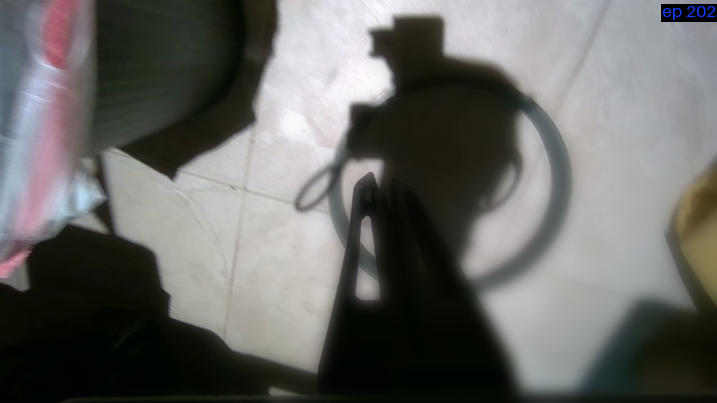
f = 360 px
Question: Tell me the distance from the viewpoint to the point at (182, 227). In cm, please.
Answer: It's 46 cm away.

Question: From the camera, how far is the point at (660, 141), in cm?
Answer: The camera is 36 cm from the point at (660, 141).

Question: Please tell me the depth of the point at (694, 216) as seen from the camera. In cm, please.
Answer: The depth is 36 cm.

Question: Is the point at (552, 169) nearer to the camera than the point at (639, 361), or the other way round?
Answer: That would be the point at (552, 169).

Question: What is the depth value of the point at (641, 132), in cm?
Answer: It's about 36 cm away.

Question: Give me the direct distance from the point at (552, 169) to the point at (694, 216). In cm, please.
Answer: They're about 15 cm apart.

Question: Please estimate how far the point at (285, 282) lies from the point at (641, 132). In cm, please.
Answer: I get 44 cm.

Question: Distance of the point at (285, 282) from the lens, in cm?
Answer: Maybe 48 cm.

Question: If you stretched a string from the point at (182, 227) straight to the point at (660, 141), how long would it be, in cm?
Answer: Approximately 55 cm.

